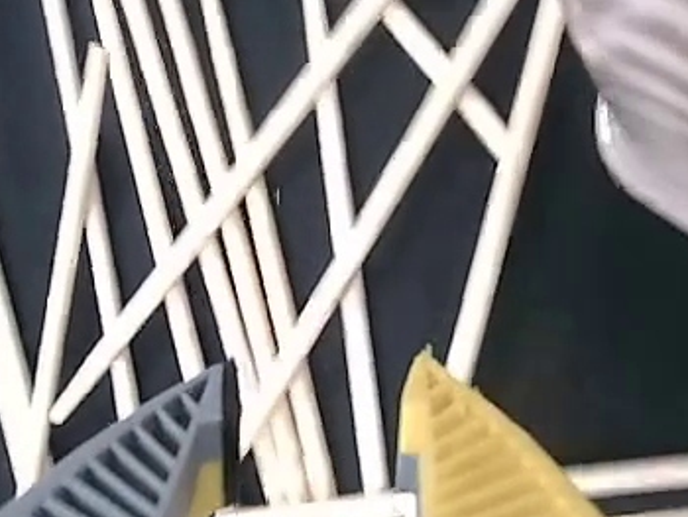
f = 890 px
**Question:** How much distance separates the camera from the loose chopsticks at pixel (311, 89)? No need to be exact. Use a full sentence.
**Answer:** The loose chopsticks at pixel (311, 89) sit 8 inches from the camera.

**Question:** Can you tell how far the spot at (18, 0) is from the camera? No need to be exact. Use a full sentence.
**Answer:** Judging by eye, the spot at (18, 0) is 10 inches from the camera.

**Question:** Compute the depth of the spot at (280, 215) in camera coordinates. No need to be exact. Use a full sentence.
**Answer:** In this image, the depth of the spot at (280, 215) is roughly 9 inches.

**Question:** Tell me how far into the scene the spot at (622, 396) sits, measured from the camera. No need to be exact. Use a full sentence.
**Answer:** Along the camera's viewing axis, the spot at (622, 396) is 7 inches out.

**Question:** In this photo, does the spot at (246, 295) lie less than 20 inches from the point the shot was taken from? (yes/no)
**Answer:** yes

